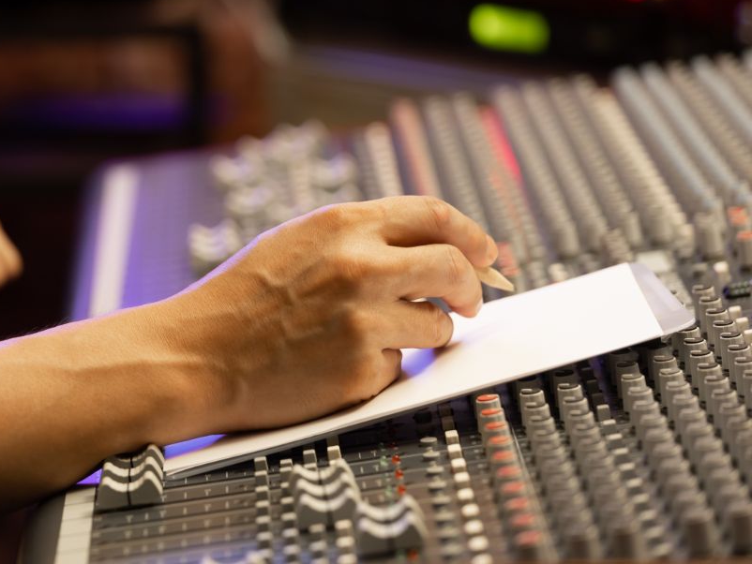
Operator: How far is the paper on console from where the picture was taken? Measure in centimeters. Just the number.
Robot: 93.5
